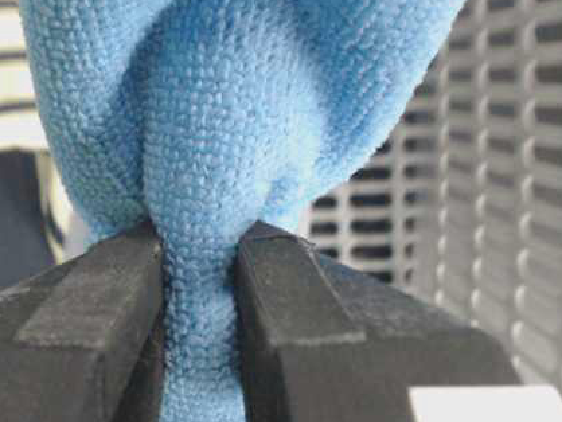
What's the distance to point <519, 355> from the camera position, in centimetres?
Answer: 37 centimetres
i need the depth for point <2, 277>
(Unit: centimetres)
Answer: 37 centimetres
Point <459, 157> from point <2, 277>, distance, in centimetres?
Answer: 22 centimetres
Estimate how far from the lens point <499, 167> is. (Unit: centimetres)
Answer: 38 centimetres
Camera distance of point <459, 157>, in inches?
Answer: 16 inches
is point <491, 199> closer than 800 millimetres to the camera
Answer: yes
